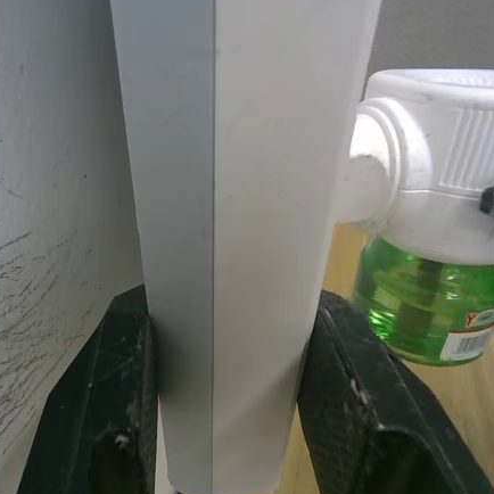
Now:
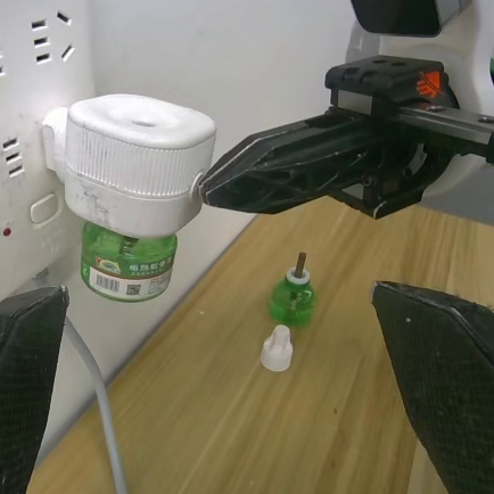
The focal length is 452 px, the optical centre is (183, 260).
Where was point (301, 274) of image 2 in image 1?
hidden
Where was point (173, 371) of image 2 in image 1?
hidden
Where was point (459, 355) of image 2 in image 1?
on the gripper
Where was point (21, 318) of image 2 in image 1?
on the gripper
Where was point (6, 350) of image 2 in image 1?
on the gripper
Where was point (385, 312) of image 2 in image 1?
on the gripper
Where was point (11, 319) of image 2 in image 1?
on the gripper
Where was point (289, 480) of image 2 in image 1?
out of view
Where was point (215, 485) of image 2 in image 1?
out of view
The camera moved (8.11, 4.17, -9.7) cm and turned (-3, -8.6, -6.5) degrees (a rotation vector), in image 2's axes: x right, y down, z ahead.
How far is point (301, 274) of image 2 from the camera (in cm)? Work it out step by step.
Match in image 1: hidden, so can't triangulate
Estimated depth ≈ 42.8 cm
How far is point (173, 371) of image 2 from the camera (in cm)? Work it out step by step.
Match in image 1: hidden, so can't triangulate
Estimated depth ≈ 39.7 cm
